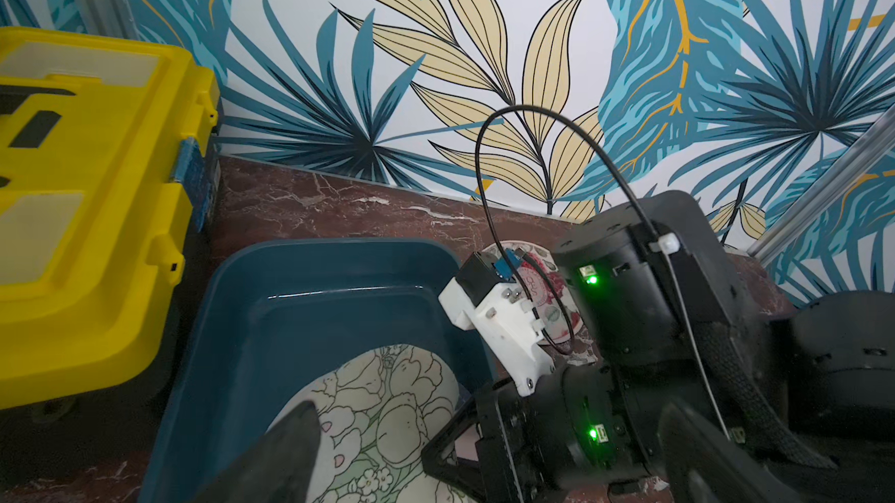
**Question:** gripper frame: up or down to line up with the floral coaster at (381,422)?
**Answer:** down

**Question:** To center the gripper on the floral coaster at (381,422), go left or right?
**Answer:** left

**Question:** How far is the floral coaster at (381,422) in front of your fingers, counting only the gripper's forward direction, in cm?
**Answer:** 14.5

